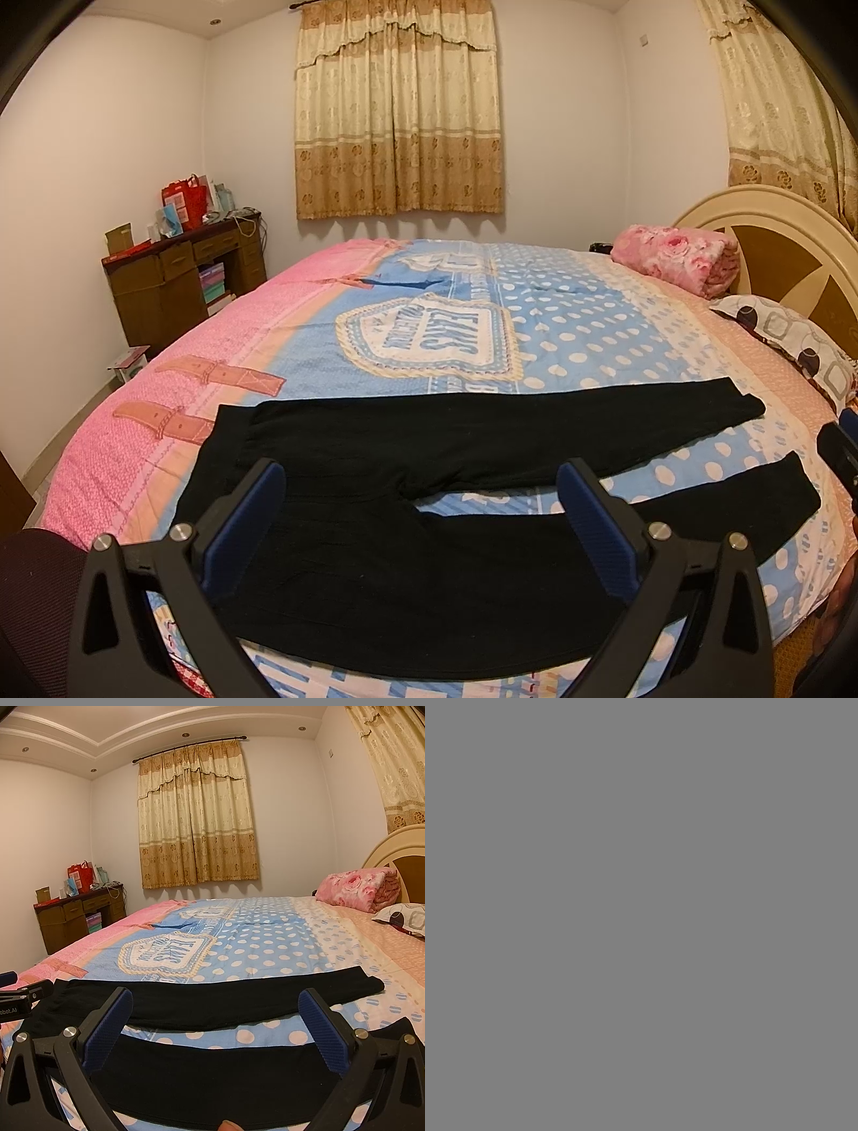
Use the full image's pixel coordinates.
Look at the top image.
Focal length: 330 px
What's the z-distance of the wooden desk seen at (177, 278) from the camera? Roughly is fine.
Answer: The depth is 142 cm.
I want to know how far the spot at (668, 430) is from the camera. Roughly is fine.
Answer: The depth is 33 cm.
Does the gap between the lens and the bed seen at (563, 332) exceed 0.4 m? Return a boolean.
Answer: true
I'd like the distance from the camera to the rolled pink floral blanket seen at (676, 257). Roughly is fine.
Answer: Close to 93 cm.
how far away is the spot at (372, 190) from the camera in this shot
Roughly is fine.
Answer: The spot at (372, 190) sits about 202 cm away.
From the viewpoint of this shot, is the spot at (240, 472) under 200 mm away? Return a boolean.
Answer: false
